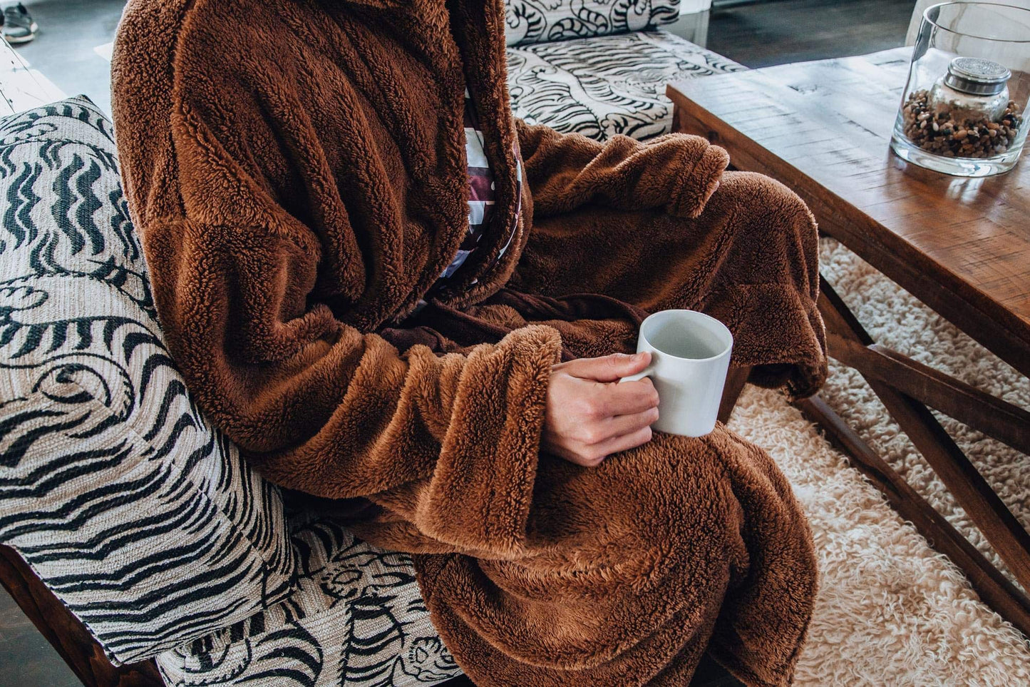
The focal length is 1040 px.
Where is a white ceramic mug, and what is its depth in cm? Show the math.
Position in the image: (685, 368)
Endpoints: (681, 310), (690, 435)
Apparent size = sqrt((690 - 681)^2 + (435 - 310)^2) = 125 px
Physical size: about 10.5 cm
Depth = focal length * physical size / apparent size = 1040 * 10.5 / 125 = 87.4 cm
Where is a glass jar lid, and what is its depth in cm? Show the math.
Position in the image: (976, 75)
Endpoints: (948, 73), (1007, 78)
Apparent size = sqrt((1007 - 948)^2 + (78 - 73)^2) = 59 px
Physical size: about 7.4 cm
Depth = focal length * physical size / apparent size = 1040 * 7.4 / 59 = 130.4 cm
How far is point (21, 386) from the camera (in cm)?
73.4
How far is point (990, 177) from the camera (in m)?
1.317
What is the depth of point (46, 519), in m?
0.754
